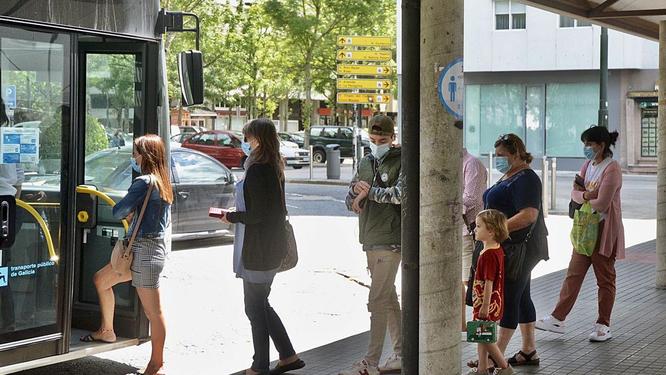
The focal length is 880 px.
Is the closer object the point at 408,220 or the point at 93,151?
the point at 408,220

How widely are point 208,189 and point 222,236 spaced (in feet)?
4.57

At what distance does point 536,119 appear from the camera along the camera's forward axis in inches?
1373

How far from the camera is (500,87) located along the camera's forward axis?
35.2 metres

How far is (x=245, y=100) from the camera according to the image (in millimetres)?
56625

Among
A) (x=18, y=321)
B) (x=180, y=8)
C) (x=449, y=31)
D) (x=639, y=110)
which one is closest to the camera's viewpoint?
(x=449, y=31)

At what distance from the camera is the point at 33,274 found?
5574mm

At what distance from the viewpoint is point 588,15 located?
413 inches

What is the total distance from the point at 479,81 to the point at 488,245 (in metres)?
30.4

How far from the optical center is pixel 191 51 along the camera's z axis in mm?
6477

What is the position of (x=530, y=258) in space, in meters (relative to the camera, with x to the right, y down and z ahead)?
(1.41, 0.50, 6.30)

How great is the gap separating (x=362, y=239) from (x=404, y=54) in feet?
6.10

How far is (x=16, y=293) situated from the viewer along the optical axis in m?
5.47

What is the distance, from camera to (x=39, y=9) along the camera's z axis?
5371 millimetres

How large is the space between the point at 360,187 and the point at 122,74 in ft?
6.16

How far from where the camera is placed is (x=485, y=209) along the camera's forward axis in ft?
21.1

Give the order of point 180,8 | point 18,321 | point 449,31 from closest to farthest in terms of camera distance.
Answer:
point 449,31 < point 18,321 < point 180,8

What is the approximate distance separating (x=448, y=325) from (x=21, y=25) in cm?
306

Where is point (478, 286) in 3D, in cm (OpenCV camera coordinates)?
(96, 65, 584)

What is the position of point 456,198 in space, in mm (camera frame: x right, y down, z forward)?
(649, 55, 4645)

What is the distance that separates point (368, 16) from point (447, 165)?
35.1 meters

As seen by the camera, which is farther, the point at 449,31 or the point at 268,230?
the point at 268,230

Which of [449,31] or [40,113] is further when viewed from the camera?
[40,113]
